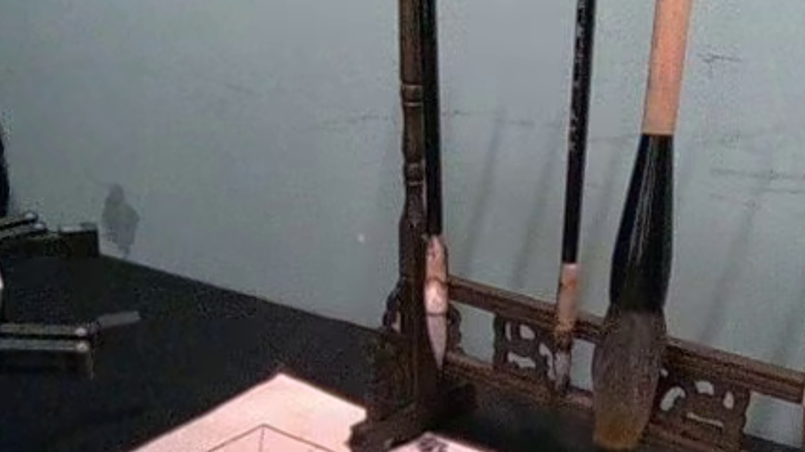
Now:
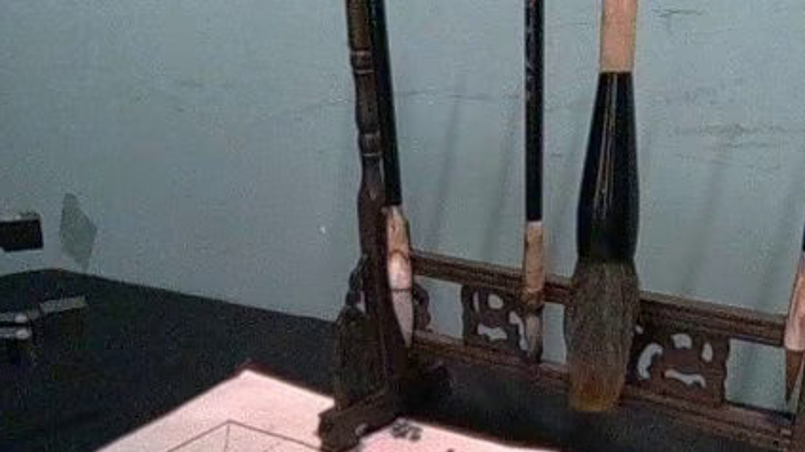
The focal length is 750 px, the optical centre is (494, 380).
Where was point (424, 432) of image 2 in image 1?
[450, 448]
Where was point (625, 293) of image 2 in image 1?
[653, 341]
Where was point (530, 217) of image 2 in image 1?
[566, 259]
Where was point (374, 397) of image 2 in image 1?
[405, 412]
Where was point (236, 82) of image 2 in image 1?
[284, 89]
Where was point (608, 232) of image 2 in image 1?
[641, 284]
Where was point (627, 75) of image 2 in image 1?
[669, 137]
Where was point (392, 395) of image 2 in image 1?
[420, 410]
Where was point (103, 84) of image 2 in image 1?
[154, 81]
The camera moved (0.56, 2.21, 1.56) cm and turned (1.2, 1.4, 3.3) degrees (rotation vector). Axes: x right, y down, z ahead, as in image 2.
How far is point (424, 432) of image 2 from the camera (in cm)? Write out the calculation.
Same point in image 1: (450, 448)
Lens distortion: small
With the camera's turn undone = (450, 448) rotated by (-1.2, -1.4, -3.3) degrees = (436, 467)
Shift in y = 467 - 432 = 35 px
Pixels from centre = 467 - 380 = 87 px
Depth = (focal length × move down - pixels from centre × move ahead) / shift = (750 × 2.21 - 87 × 1.56) / 35 = (1657.5 - 135.72) / 35 = 1521.78 / 35 = 43.5 cm
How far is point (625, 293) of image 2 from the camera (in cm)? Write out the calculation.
Same point in image 1: (653, 341)
Lens distortion: small
With the camera's turn undone = (653, 341) rotated by (-1.2, -1.4, -3.3) degrees = (632, 348)
Shift in y = 348 - 293 = 55 px
Pixels from centre = 348 - 380 = -32 px
Depth = (focal length × move down - pixels from centre × move ahead) / shift = (750 × 2.21 - (-32) × 1.56) / 55 = (1657.5 - (-49.92)) / 55 = 1707.42 / 55 = 31.0 cm
